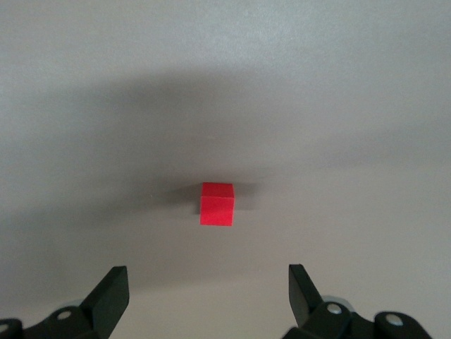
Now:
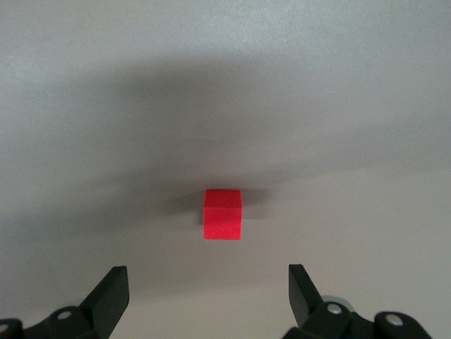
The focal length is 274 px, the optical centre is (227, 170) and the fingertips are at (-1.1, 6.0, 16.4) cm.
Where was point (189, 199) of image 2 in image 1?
[186, 190]
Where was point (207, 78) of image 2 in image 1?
[207, 86]
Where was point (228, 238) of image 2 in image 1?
[223, 224]
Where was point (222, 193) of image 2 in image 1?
[216, 185]
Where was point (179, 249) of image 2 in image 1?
[176, 237]
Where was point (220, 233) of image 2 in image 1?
[215, 220]
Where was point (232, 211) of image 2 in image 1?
[226, 200]
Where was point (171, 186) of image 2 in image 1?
[171, 178]
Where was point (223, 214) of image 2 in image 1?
[218, 203]
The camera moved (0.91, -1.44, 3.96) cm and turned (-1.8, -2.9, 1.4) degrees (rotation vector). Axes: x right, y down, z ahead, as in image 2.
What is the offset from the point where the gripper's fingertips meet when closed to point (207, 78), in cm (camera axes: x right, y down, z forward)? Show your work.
Same point in image 1: (207, 86)
Lens distortion: small
Without the rotation = (207, 86) rotated by (1.8, 2.9, -1.4) degrees = (219, 77)
Parallax in x = 219 - 207 = 12 px
Pixels from centre = 219 - 227 = -8 px
Depth = (focal length · move right - pixels from centre · move ahead) / parallax = (274 · 0.91 - (-8) · 3.96) / 12 = (249.34 - (-31.68)) / 12 = 281.02 / 12 = 23.4 cm
Right of the camera = (x - centre x) · depth / focal length = (207 - 227) · 23.4 / 274 = -1.7 cm
Down from the camera = (y - centre y) · depth / focal length = (78 - 170) · 23.4 / 274 = -7.9 cm
From the fingertips = (right, down, depth) - fingertips = (-1.7, -7.9, 23.4) - (-1.1, 6.0, 16.4) = (-0.6, -13.9, 7.0) cm
If I closed now, would that point be between the fingertips? no
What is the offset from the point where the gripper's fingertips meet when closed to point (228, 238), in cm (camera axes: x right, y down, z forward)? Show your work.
Same point in image 1: (223, 224)
Lens distortion: small
Without the rotation = (223, 224) rotated by (1.8, 2.9, -1.4) degrees = (238, 215)
Parallax in y = 215 - 238 = -23 px
Pixels from centre = 215 - 170 = 45 px
Depth = (focal length · move down - pixels from centre · move ahead) / parallax = (274 · (-1.44) - 45 · 3.96) / (-23) = (-394.56 - 178.2) / (-23) = -572.76 / (-23) = 24.9 cm
Right of the camera = (x - centre x) · depth / focal length = (228 - 227) · 24.9 / 274 = 0.1 cm
Down from the camera = (y - centre y) · depth / focal length = (238 - 170) · 24.9 / 274 = 6.2 cm
From the fingertips = (right, down, depth) - fingertips = (0.1, 6.2, 24.9) - (-1.1, 6.0, 16.4) = (1.2, 0.2, 8.5) cm
If I closed now, would that point be between the fingertips? no
